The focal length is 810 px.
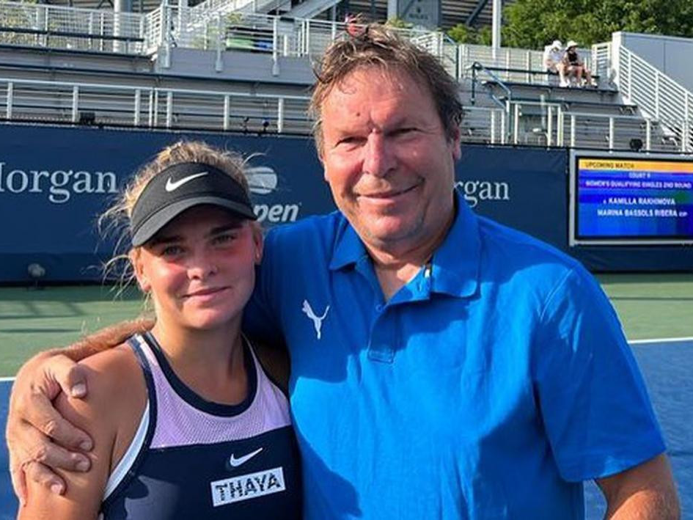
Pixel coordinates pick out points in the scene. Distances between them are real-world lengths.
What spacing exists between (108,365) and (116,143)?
38.9 feet

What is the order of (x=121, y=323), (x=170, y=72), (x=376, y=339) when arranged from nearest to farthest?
(x=376, y=339) → (x=121, y=323) → (x=170, y=72)

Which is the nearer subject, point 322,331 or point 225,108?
point 322,331

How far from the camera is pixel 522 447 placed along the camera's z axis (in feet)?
5.26

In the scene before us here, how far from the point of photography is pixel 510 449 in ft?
5.23

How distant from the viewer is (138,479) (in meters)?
1.61

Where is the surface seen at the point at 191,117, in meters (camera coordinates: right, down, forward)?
(-3.56, -3.26, 18.60)

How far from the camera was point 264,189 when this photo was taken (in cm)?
1350

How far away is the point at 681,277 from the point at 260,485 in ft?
53.1

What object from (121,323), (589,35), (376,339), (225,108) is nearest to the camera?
(376,339)

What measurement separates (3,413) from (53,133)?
7.91m

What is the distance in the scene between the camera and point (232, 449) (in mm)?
1713

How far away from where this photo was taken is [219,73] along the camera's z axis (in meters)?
21.1

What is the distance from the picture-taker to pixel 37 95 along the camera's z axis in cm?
1830

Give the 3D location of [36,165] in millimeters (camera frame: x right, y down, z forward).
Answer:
(-4683, -1428, 12249)

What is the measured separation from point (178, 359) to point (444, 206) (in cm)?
66

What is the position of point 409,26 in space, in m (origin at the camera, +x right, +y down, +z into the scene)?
(2.26, -8.39, 29.22)

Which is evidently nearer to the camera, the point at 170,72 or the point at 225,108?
the point at 225,108

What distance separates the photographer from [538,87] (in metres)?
23.3

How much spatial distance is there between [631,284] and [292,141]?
663 centimetres

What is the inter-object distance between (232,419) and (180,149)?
0.62 m

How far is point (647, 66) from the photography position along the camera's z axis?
75.8ft
